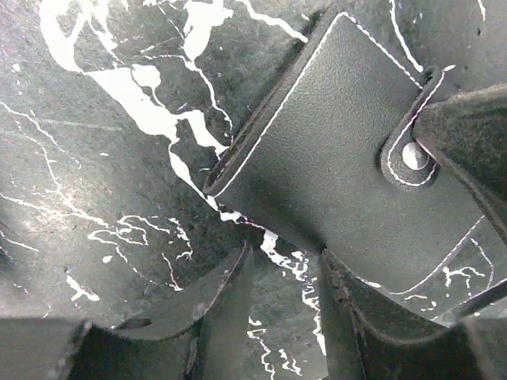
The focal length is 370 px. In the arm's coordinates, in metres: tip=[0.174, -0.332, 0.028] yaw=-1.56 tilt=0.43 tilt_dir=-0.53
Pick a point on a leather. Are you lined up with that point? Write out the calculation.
Leather: at (298, 176)
Where the gripper would land: (276, 237)
Error right in the picture ≈ 0.005 m
Error up in the picture ≈ 0.034 m
Picture right, in the arm's axes = (cos(yaw), sin(yaw)) = (cos(-1.56), sin(-1.56)) = (0.011, -1.000)
Picture up, in the arm's axes = (-sin(yaw), cos(yaw)) = (1.000, 0.011)
Move = error right · picture right + error up · picture up = 0.005 · (0.011, -1.000) + 0.034 · (1.000, 0.011) = (0.034, -0.005) m
Target = tip + move = (0.174, -0.332) + (0.034, -0.005) = (0.208, -0.337) m
Length of the move = √(0.034² + (-0.005)²) = 0.034 m
Lined up (within 0.02 m)? 0.034 ≥ 0.02, so no
